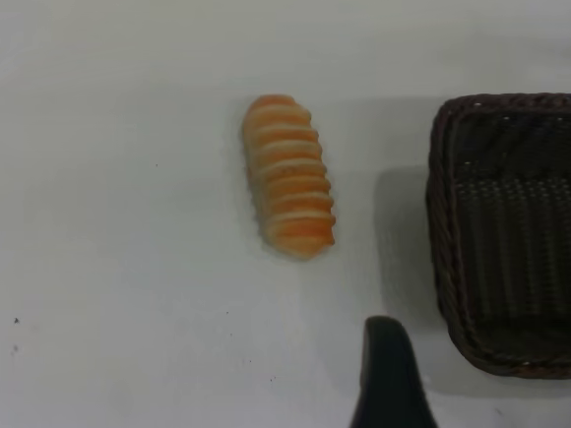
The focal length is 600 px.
Depth to the spot at (18,22), please. Use cm. Round it. about 55 cm
Identify the one closer to the camera: the spot at (316,109) or the spot at (68,294). the spot at (68,294)
If I'm looking through this camera, how far away is the spot at (489,386)? Use cm. Round it. about 48 cm
Looking at this photo, what's the depth of the spot at (249,298)? Use cm. Round it. about 48 cm
